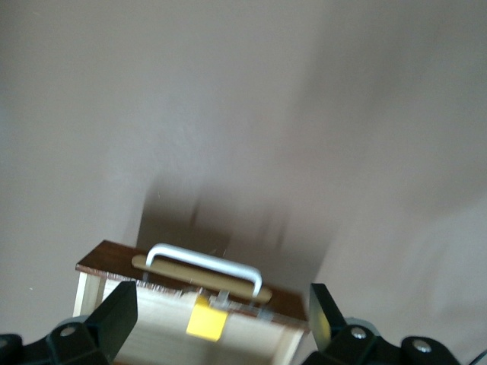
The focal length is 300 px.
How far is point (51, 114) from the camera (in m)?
0.504
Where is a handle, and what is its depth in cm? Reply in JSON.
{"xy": [247, 273], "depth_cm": 40.4}
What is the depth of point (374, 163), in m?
0.511
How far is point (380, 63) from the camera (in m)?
0.463
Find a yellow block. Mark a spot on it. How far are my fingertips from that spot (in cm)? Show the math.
Where the fingertips would meet: pixel (226, 290), depth ≈ 16.4 cm
Yellow block: pixel (207, 321), depth ≈ 41.2 cm
Forward = object depth - fingertip depth = 41.2 - 16.4 = 24.8 cm
Right of the fingertips ≈ -4.3 cm
Down from the fingertips ≈ 13.4 cm
Distance = √(forward² + right² + down²) = √(24.8² + (-4.3)² + 13.4²) = 28.5 cm
